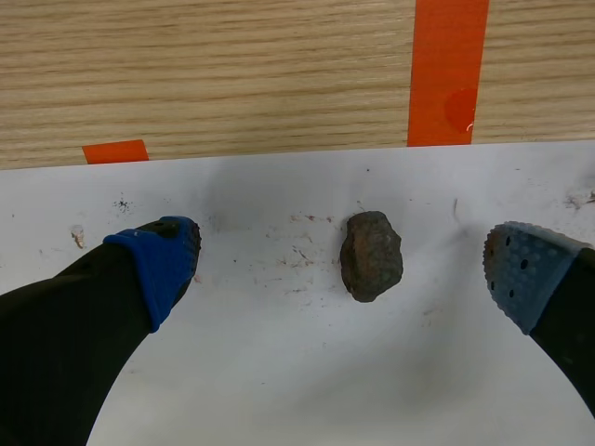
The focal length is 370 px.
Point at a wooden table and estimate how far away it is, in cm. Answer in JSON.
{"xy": [187, 75], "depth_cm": 11.1}
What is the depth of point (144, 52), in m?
0.109
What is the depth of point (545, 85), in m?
0.114
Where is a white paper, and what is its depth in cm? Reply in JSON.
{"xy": [280, 373], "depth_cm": 15.6}
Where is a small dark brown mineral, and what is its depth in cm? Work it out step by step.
Pixel: (372, 255)
Edges: (367, 211), (374, 299)
Span in the image = √((374 - 367)² + (299 - 211)²) = 88 px
Physical span ≈ 3.0 cm
Depth = focal length × physical span / span in the image = 370 × 3.0 / 88 = 12.6 cm
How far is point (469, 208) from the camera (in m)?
0.129
